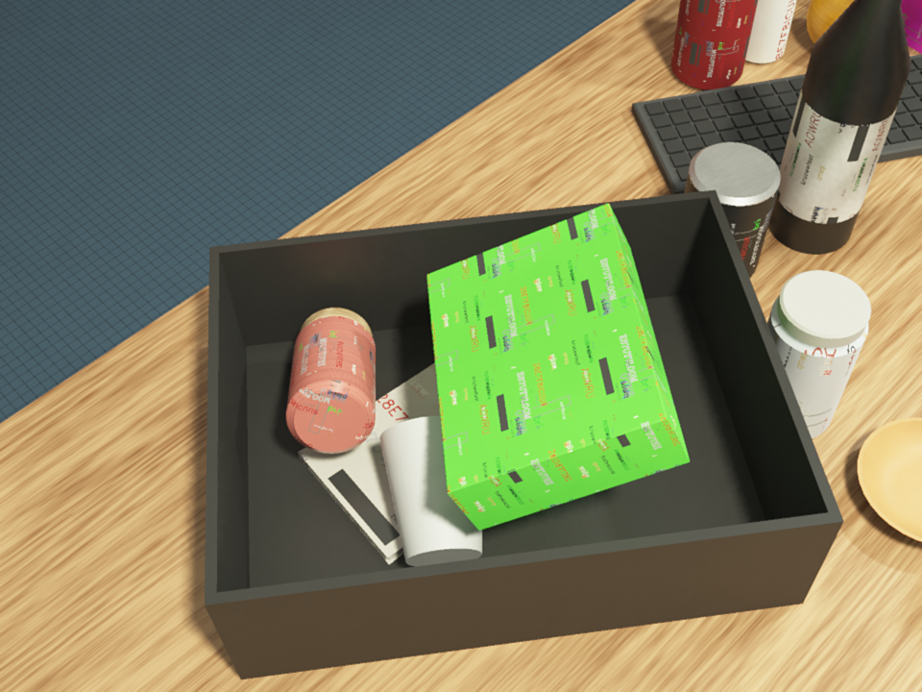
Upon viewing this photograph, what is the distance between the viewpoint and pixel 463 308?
0.798 m

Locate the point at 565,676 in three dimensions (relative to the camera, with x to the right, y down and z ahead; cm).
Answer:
(7.2, 22.7, 76.5)

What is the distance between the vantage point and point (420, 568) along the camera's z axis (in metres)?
0.686

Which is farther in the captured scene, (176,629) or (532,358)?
(176,629)

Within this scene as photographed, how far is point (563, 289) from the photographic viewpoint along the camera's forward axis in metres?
0.768

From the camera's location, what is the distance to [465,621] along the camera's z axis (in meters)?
0.741

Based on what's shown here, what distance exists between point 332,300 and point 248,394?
0.104 m

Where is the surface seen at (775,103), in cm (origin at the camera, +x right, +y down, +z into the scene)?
(31.1, -24.0, 109.8)

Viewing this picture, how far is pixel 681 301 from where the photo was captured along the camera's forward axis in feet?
3.162

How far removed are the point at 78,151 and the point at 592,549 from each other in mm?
1960

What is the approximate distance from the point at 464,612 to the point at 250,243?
330mm

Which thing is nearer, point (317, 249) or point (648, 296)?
point (317, 249)

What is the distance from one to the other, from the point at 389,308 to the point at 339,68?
1.686 m

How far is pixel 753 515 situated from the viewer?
83.3 cm

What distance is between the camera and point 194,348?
3.119 feet

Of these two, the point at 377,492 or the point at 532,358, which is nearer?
the point at 532,358

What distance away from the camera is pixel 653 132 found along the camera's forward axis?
1.082 meters

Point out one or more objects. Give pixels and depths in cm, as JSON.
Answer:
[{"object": "box", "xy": [548, 372], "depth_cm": 72.8}, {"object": "cup", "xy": [425, 496], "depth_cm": 77.7}]
